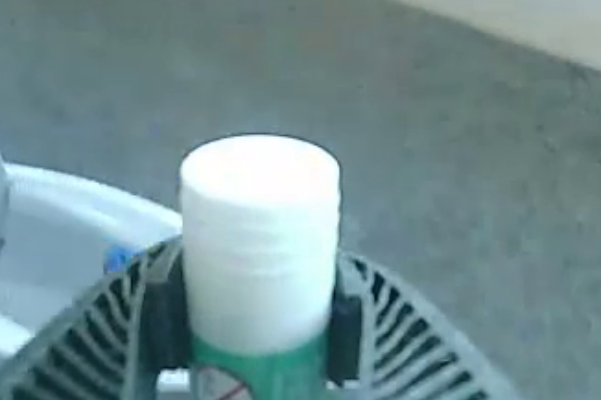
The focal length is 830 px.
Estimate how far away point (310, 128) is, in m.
0.504
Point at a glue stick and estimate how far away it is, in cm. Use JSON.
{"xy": [260, 196], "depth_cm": 10.7}
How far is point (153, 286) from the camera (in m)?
0.115
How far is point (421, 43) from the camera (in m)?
0.557
